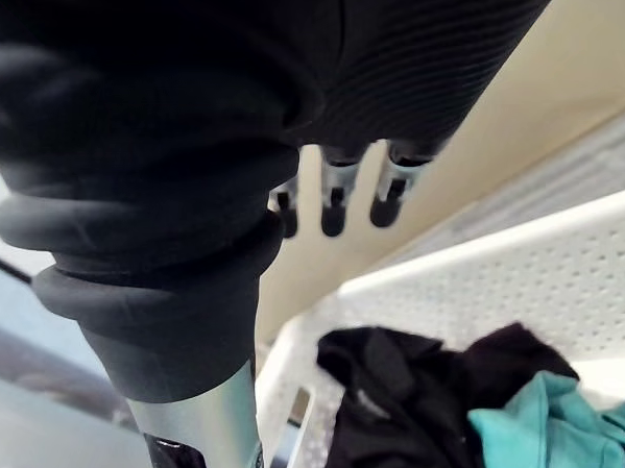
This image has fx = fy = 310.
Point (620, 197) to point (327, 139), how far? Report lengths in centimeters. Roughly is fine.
Approximately 18 cm.
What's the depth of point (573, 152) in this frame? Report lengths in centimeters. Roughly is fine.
It's about 21 cm away.
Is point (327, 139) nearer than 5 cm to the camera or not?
No.
